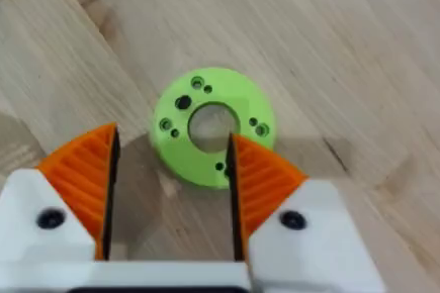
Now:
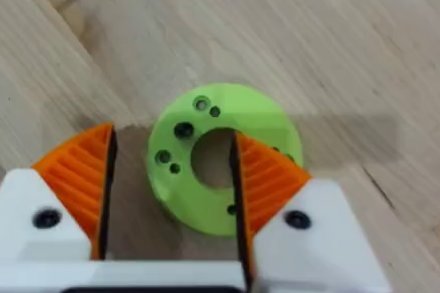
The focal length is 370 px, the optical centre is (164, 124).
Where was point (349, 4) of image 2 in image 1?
[315, 11]
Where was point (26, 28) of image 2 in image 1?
[56, 20]
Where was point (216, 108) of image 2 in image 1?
[209, 87]
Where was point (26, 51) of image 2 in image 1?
[55, 38]
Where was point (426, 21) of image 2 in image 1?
[373, 26]
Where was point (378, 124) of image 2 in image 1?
[336, 105]
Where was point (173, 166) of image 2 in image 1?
[173, 131]
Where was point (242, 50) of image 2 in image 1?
[230, 43]
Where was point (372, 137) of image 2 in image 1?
[331, 115]
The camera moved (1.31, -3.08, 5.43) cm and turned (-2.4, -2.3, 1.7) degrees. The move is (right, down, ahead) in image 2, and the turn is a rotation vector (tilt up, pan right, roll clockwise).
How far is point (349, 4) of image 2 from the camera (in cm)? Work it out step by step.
Same point in image 1: (315, 11)
Lens distortion: small
Without the rotation = (315, 11) rotated by (2.4, 2.3, -1.7) degrees = (331, -13)
Shift in x = 331 - 349 = -18 px
Pixels from centre = 331 - 164 = 167 px
Depth = (focal length * move right - pixels from centre * move ahead) / shift = (370 * 1.31 - 167 * 5.43) / (-18) = (484.7 - 906.81) / (-18) = -422.11 / (-18) = 23.5 cm
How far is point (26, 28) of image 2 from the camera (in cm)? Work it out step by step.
Same point in image 1: (56, 20)
Lens distortion: small
Without the rotation = (56, 20) rotated by (2.4, 2.3, -1.7) degrees = (67, 7)
Shift in x = 67 - 26 = 41 px
Pixels from centre = 67 - 164 = -97 px
Depth = (focal length * move right - pixels from centre * move ahead) / shift = (370 * 1.31 - (-97) * 5.43) / 41 = (484.7 - (-526.71)) / 41 = 1011.41 / 41 = 24.7 cm
